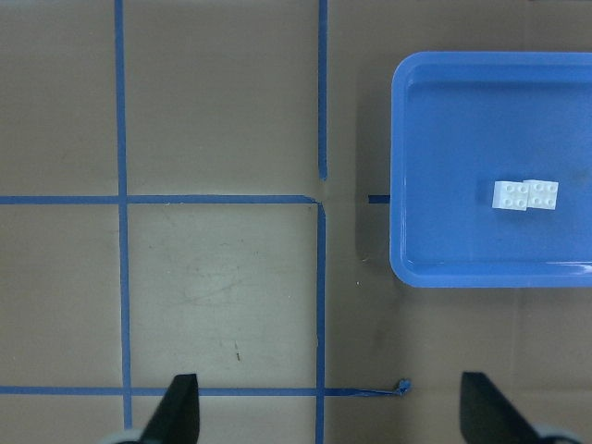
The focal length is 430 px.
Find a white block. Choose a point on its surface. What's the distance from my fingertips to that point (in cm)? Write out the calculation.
Where the fingertips would meet: at (331, 377), depth ~ 16.0 cm
White block: at (511, 194), depth ~ 49.5 cm
Ahead = object depth - fingertip depth = 49.5 - 16.0 = 33.5 cm
Right of the fingertips ~ 23.3 cm
Down from the fingertips ~ -9.1 cm
Total distance = sqrt(ahead**2 + right**2 + down**2) = sqrt(33.5**2 + 23.3**2 + (-9.1)**2) = 41.8 cm
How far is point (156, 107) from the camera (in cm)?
50.8
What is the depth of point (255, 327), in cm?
52.5
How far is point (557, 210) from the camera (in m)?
0.515
